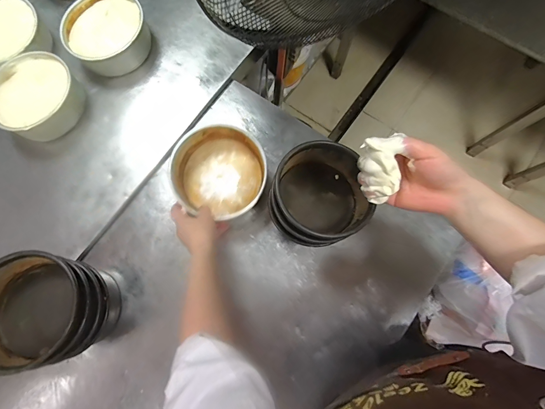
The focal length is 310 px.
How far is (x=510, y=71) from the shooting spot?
60.74 inches

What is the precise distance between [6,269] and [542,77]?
2.055 metres

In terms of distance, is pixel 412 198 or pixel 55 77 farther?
pixel 55 77

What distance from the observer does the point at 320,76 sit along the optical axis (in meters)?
1.629

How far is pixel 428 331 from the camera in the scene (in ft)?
2.406

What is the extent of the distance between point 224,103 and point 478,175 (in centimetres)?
147.5

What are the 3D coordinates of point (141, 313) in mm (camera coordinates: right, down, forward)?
(-262, 217, 592)

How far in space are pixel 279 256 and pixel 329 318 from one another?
150 millimetres

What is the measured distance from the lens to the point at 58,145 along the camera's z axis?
69.2 cm

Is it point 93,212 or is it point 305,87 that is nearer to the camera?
point 93,212

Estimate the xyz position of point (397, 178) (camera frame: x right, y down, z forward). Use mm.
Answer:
(146, -31, 378)

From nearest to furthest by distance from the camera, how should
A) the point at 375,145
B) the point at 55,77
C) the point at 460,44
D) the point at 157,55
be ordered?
the point at 375,145 → the point at 55,77 → the point at 157,55 → the point at 460,44

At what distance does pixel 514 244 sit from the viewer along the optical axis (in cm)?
38.1

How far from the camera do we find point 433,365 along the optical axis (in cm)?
32.0

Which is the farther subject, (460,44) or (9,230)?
(460,44)

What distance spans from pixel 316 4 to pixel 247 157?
0.994 feet

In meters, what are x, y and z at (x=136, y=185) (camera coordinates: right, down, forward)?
(-0.299, -0.042, 0.652)

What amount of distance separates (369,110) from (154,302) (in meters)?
1.442

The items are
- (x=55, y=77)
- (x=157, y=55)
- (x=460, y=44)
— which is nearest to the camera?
(x=55, y=77)

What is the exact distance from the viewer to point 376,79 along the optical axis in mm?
1626

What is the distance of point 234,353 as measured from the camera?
35.2 cm

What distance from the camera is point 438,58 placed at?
1602mm

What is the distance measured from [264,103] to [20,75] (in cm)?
54.3
